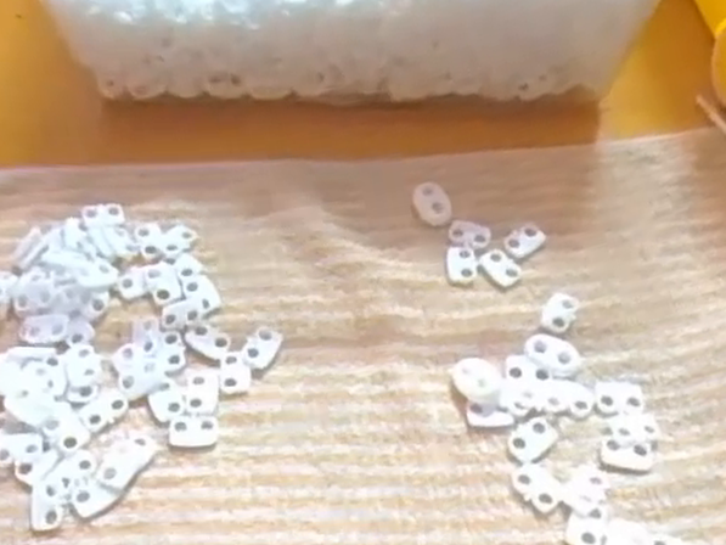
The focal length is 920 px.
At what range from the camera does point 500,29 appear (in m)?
0.405

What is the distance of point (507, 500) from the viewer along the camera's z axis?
344mm

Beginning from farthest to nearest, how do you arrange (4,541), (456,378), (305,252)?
(305,252) > (456,378) > (4,541)

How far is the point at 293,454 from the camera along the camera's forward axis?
353 mm

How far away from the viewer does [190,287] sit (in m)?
0.394

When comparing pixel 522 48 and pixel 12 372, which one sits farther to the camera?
pixel 522 48

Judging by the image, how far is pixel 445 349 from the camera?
0.377m

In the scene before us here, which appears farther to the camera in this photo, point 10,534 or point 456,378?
point 456,378

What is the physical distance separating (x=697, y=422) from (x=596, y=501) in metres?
0.056

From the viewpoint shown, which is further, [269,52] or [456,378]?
[269,52]

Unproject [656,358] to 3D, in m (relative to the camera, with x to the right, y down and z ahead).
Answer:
(0.119, 0.035, 0.380)

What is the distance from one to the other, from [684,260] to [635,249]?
21 mm

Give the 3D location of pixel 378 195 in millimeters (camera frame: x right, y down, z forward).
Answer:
(7, -35, 422)

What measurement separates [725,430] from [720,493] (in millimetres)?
27

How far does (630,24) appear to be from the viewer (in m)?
0.402

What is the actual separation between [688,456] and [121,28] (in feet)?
0.969

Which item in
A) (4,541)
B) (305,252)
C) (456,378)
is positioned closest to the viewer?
(4,541)

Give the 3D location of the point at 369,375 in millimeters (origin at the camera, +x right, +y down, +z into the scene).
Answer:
(2, 41, 372)

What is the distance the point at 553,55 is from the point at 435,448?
0.186 metres

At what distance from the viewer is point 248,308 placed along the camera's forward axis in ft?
1.277

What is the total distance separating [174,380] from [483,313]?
0.428 ft

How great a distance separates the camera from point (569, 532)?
0.336 meters

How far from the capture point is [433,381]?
37.0cm
